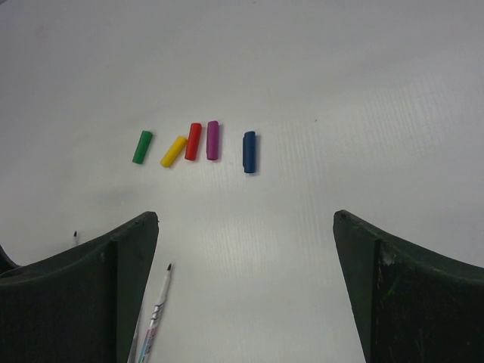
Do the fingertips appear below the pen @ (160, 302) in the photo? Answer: No.
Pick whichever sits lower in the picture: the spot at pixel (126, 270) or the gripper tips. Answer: The spot at pixel (126, 270).
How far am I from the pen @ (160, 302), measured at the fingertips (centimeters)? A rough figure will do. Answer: About 22 cm.
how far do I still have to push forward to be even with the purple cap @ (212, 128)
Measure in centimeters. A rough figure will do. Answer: About 17 cm.
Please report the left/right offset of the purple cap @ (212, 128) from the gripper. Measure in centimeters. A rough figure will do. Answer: Left by 4 cm.
